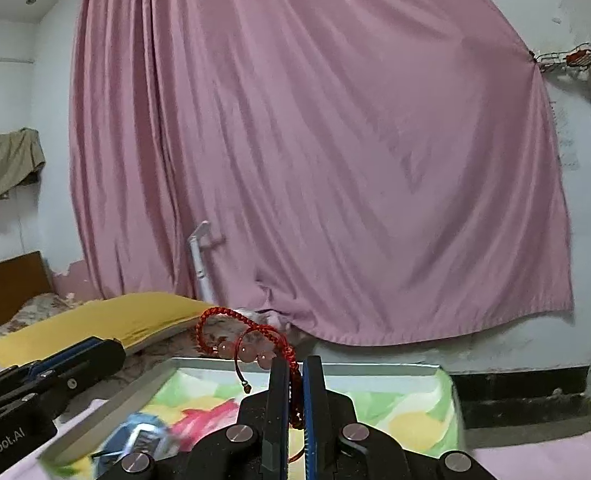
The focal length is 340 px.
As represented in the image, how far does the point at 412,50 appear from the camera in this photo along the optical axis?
1029 millimetres

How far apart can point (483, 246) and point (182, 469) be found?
4.045 feet

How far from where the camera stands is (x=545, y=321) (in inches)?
40.09

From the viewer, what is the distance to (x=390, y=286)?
48.85 inches

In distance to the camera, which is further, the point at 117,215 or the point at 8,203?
the point at 8,203

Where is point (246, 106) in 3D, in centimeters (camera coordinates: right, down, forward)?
(-20.3, -56.9, 132.6)

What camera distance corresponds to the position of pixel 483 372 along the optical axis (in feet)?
3.778

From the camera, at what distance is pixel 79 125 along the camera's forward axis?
1619mm

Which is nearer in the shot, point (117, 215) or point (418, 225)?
point (418, 225)

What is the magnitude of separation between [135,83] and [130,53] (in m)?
0.195

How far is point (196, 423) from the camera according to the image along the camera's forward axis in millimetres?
300

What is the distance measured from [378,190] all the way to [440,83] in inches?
18.52

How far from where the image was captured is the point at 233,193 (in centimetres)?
140.7

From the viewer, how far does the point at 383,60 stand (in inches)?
42.69

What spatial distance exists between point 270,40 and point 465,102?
80.1 centimetres

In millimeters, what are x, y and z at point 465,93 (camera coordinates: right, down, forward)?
(592, -537, 991)

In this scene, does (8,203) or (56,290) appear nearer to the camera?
(8,203)

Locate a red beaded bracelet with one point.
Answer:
(240, 333)
